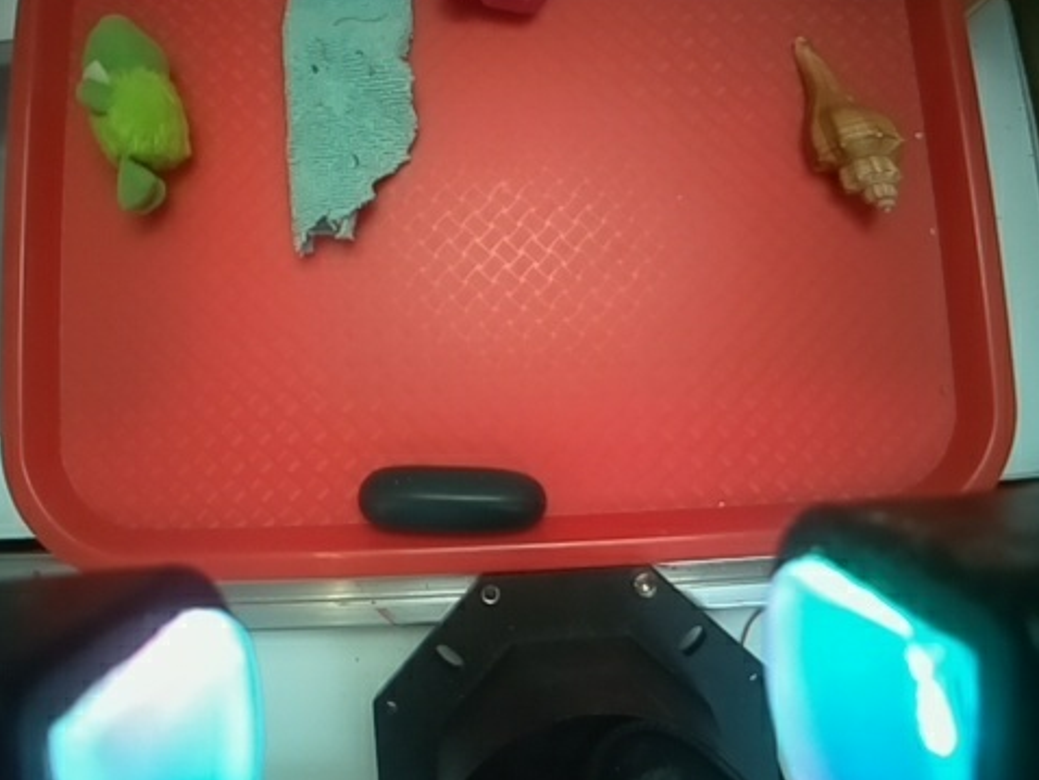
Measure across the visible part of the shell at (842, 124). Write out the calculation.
Physical size ≈ 2.7 cm
Edge pixels: (812, 157), (861, 105)
Size in pixels = √((861 − 812)² + (157 − 105)²) = 71 px
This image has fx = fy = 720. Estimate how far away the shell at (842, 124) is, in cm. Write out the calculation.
Distance = focal length × physical size ÷ size in pixels = 720 × 2.7 ÷ 71 = 27.4 cm
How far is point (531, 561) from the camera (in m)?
0.275
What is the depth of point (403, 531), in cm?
27.6
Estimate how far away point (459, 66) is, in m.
0.307
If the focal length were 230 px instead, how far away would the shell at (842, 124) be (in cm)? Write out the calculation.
Distance = focal length × physical size ÷ size in pixels = 230 × 2.7 ÷ 71 = 8.7 cm
